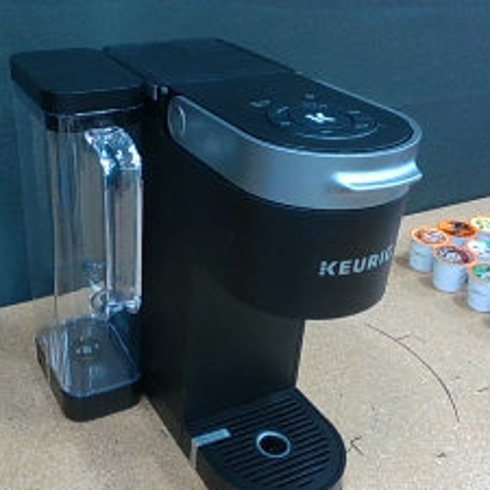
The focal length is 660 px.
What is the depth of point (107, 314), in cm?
51.5
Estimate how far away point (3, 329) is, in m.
0.726
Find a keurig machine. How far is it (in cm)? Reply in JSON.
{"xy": [279, 177], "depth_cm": 38.0}
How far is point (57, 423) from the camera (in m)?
0.608
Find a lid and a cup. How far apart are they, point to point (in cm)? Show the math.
Lid: pixel (66, 81), depth: about 47.6 cm
Cup: pixel (454, 260), depth: about 80.2 cm
Offset across the image: about 43.4 cm
Depth offset = 80.2 - 47.6 = 32.6 cm
Distance = sqrt(offset across the image^2 + depth offset^2) = sqrt(43.4^2 + 32.6^2) = 54.3 cm
